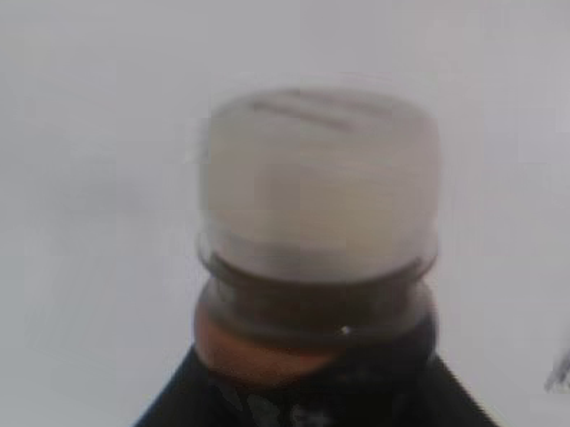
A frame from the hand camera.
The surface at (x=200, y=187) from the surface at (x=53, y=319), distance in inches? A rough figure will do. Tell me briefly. The surface at (x=200, y=187) and the surface at (x=53, y=319) sit about 3 inches from each other.
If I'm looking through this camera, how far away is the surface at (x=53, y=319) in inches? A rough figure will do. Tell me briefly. The camera sees the surface at (x=53, y=319) at a depth of 10 inches.
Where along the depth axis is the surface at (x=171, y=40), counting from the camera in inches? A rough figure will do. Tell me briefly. The surface at (x=171, y=40) is at a depth of 9 inches.
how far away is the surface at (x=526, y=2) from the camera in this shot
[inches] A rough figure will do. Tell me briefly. The surface at (x=526, y=2) sits 9 inches from the camera.
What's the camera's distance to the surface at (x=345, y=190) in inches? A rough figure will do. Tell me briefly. From the lens, the surface at (x=345, y=190) is about 9 inches away.
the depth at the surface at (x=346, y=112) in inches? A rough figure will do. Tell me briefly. The camera sees the surface at (x=346, y=112) at a depth of 9 inches.
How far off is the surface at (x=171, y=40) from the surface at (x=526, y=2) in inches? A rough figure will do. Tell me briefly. The surface at (x=526, y=2) and the surface at (x=171, y=40) are 4 inches apart.
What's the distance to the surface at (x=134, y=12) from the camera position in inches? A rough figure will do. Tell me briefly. The range from the camera to the surface at (x=134, y=12) is 9 inches.
